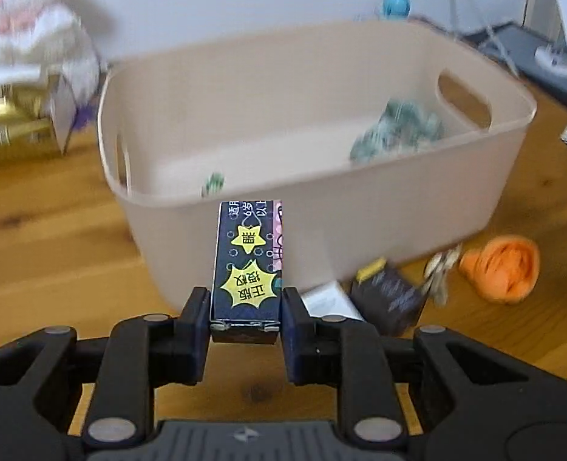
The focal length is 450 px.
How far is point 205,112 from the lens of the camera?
409 mm

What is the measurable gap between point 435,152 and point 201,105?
23.5 centimetres

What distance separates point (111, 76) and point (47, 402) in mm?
313

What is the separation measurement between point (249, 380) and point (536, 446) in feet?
0.79

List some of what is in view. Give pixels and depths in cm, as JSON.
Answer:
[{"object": "orange toy", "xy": [504, 267], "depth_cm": 31.5}, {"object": "dark little box", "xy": [250, 261], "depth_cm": 15.3}, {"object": "small black packet", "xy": [385, 291], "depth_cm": 28.9}, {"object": "plush bunny", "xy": [33, 12], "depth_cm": 44.7}, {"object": "beige bin", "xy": [306, 152], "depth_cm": 44.1}, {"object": "basket", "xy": [306, 212], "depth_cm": 25.2}]

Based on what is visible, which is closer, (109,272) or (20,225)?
(109,272)

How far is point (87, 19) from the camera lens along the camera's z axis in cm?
57.8

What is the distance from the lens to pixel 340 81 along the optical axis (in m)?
0.43

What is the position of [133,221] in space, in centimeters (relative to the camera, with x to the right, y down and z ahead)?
(-8.2, -0.4, 24.1)

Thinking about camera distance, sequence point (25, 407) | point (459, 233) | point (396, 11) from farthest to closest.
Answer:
point (396, 11) → point (459, 233) → point (25, 407)

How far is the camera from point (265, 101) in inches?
16.63

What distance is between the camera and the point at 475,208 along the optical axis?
0.32m

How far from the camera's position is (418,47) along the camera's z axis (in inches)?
15.91

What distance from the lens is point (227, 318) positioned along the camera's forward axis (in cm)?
13.7

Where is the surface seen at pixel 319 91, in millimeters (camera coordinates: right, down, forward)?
(36, -136, 432)

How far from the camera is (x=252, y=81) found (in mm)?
405

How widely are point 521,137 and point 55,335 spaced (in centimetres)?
30.1

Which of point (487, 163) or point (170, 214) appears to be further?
point (487, 163)
